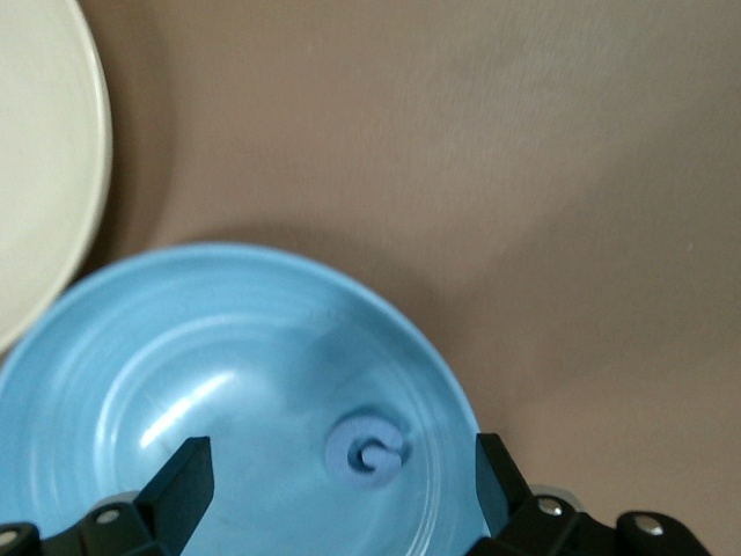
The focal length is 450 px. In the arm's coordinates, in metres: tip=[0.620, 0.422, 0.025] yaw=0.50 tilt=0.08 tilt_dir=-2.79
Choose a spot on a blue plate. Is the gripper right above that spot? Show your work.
Blue plate: pixel (175, 349)
Going straight down, the gripper lands at: (349, 424)
Gap right in the picture ≈ -0.073 m
Gap up in the picture ≈ 0.029 m
Picture right, in the arm's axes = (cos(yaw), sin(yaw)) = (cos(0.50), sin(0.50)) = (0.878, 0.479)
Picture up, in the arm's axes = (-sin(yaw), cos(yaw)) = (-0.479, 0.878)
Move = gap right × picture right + gap up × picture up = -0.073 × (0.878, 0.479) + 0.029 × (-0.479, 0.878) = (-0.078, -0.010) m
New position = tip + move = (0.620, 0.422) + (-0.078, -0.010) = (0.542, 0.412) m
Length of the move = √((-0.078)² + (-0.010)²) = 0.079 m
Lined up (within 0.02 m)? 0.079 ≥ 0.02, so no
